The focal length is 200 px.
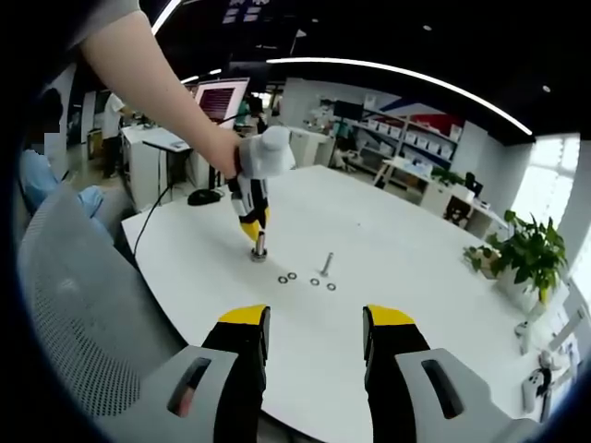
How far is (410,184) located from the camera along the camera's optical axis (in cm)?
428.3

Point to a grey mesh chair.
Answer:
[74,305]

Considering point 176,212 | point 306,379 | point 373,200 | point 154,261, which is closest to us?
point 306,379

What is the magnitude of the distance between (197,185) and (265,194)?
2.059 m

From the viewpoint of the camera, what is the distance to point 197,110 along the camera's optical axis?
207mm

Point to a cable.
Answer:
[137,242]

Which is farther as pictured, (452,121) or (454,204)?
(452,121)

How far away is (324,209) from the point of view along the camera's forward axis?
0.696 meters

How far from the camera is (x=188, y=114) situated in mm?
198

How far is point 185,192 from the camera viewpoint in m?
1.931

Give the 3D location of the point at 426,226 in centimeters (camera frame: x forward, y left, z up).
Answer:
(80.6, -54.7, -2.8)

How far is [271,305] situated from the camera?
1.033ft

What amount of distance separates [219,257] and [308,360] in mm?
271

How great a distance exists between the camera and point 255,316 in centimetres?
9.0

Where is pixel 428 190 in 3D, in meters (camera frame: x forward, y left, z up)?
(2.498, -1.748, 0.446)

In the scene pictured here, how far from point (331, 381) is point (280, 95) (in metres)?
7.204

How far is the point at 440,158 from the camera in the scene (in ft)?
13.029

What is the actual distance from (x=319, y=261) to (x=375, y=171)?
4.936 m

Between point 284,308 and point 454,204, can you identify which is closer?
point 284,308
